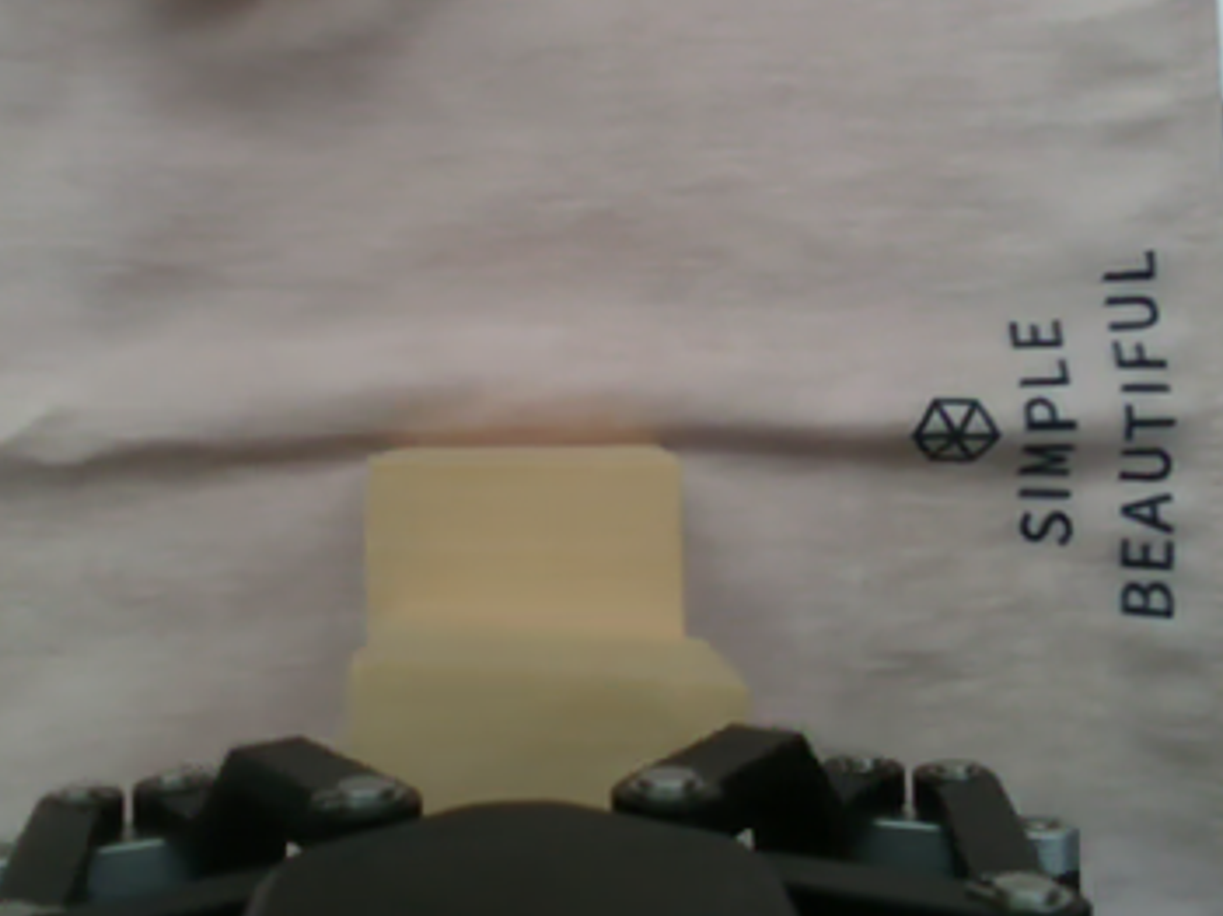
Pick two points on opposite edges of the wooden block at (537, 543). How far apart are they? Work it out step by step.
Actual size ≈ 5.9 cm
Opposite edges: (368, 543), (679, 543)
Size in pixels = 679 - 368 = 311 px
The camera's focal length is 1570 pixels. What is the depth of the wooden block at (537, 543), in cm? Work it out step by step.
Depth = focal length · actual size / size in pixels = 1570 · 5.9 / 311 = 29.8 cm
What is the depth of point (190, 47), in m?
0.359
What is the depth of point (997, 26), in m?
0.360
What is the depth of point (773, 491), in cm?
35.5
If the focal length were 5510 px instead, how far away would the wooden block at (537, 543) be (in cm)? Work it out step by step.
Depth = focal length · actual size / size in pixels = 5510 · 5.9 / 311 = 104.5 cm
